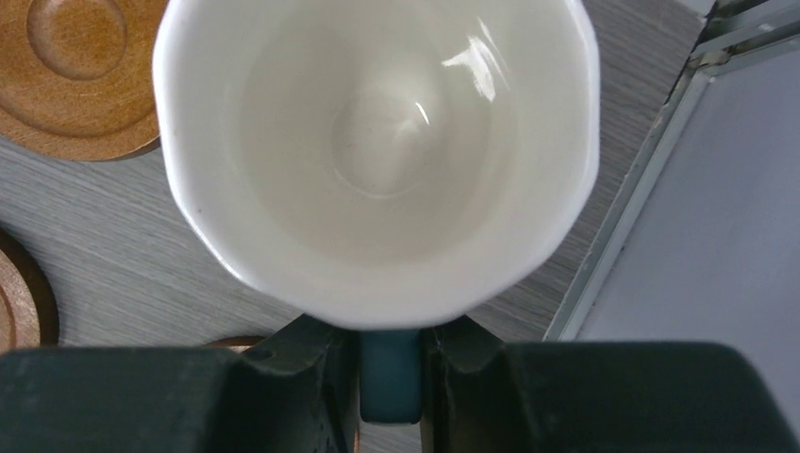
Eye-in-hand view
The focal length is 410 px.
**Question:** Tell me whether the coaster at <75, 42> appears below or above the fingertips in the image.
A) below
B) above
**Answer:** B

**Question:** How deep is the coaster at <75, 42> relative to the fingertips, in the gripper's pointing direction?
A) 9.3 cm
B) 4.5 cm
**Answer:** A

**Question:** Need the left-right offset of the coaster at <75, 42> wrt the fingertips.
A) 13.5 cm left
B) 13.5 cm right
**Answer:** A

